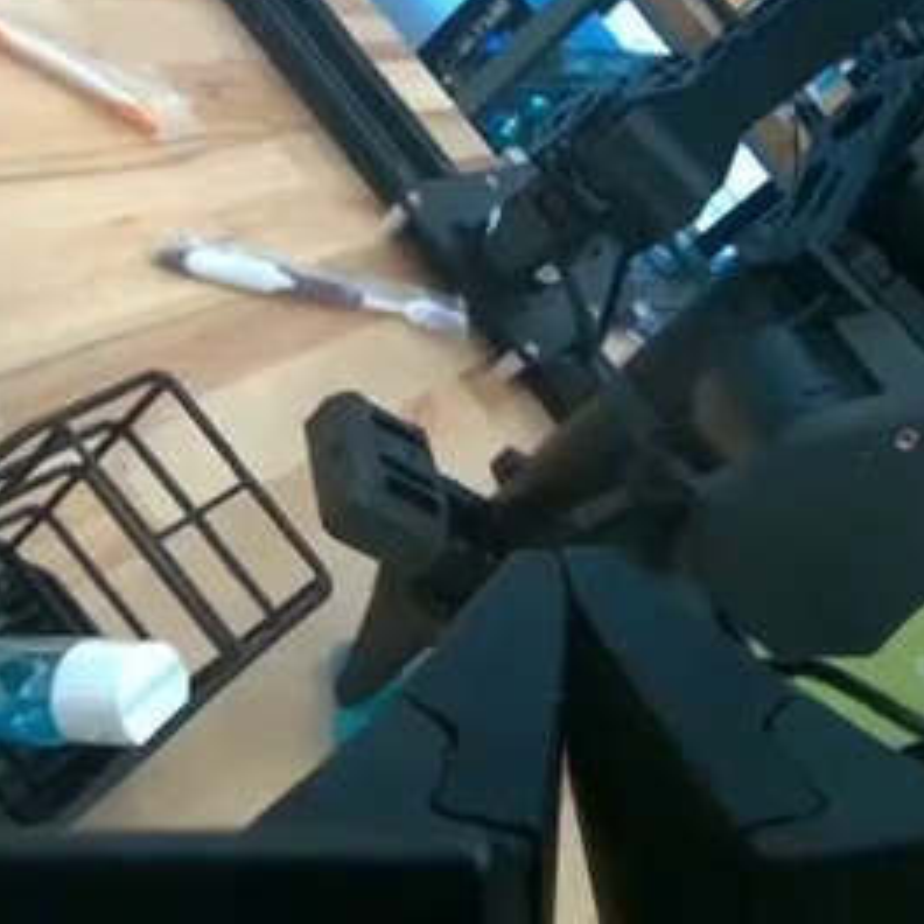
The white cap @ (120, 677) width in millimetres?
29 mm.
